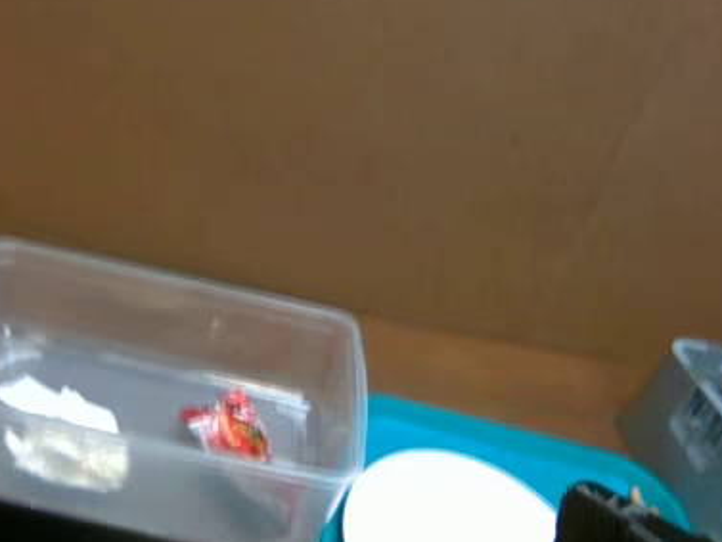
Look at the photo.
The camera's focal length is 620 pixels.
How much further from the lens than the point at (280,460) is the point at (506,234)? by 20.0 centimetres
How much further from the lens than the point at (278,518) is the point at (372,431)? by 17.0 centimetres
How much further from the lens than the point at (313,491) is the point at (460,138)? by 26.8 centimetres
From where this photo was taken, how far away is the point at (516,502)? Maybe 51.5 centimetres.
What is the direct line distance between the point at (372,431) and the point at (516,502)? approx 12.8 centimetres
